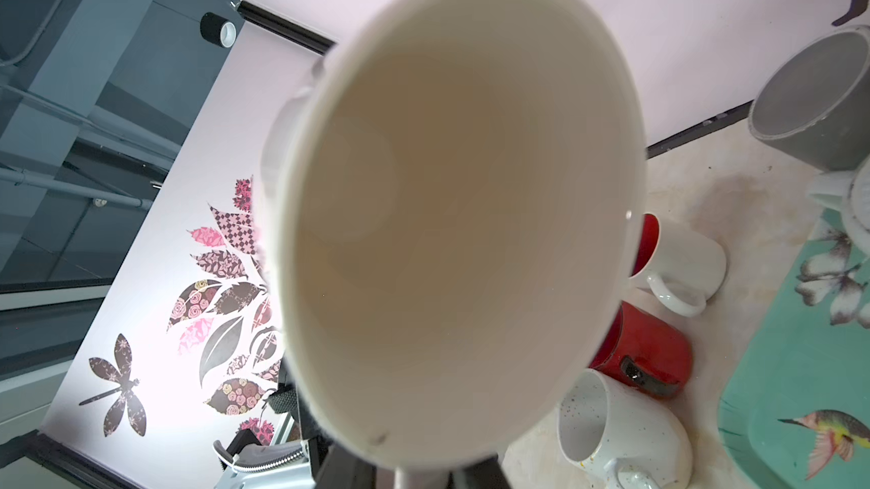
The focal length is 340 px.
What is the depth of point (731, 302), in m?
0.357
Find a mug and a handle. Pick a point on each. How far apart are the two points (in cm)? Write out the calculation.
Mug: at (622, 436), depth ≈ 31.8 cm
Handle: at (669, 299), depth ≈ 36.3 cm
Gap in the image plane ≈ 13.4 cm
Depth gap = 36.3 − 31.8 = 4.5 cm
Distance = √(gap in the image plane² + depth gap²) = √(13.4² + 4.5²) = 14.1 cm
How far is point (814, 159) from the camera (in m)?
0.240
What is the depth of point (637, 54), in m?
0.485
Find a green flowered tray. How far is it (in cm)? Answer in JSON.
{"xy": [814, 407], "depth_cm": 25.9}
